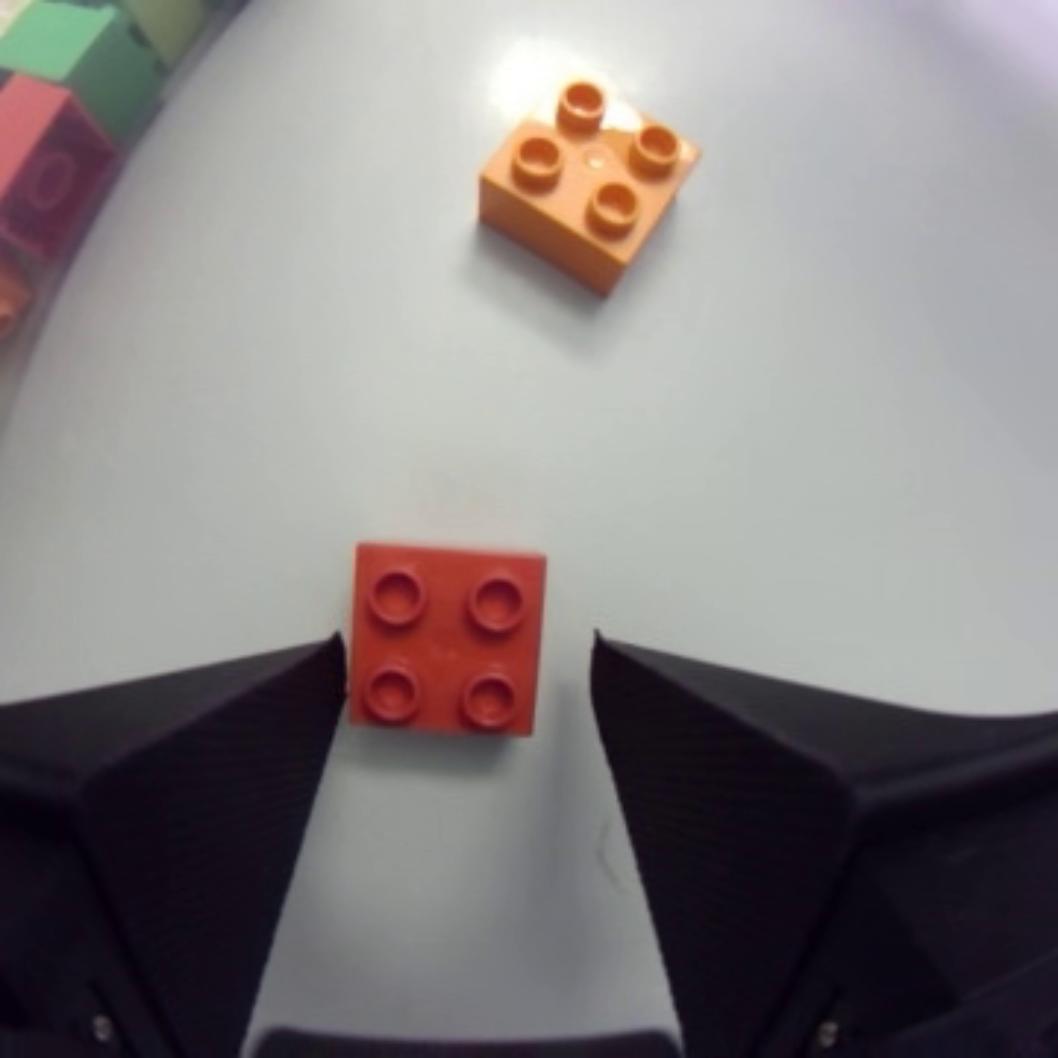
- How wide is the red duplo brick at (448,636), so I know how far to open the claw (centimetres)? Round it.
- Best guess: 3 centimetres.
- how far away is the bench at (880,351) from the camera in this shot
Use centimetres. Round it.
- About 13 centimetres from the camera.
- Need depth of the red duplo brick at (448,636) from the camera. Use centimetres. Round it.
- That's 11 centimetres.
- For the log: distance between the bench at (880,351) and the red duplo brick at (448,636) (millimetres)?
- The distance is about 113 millimetres.
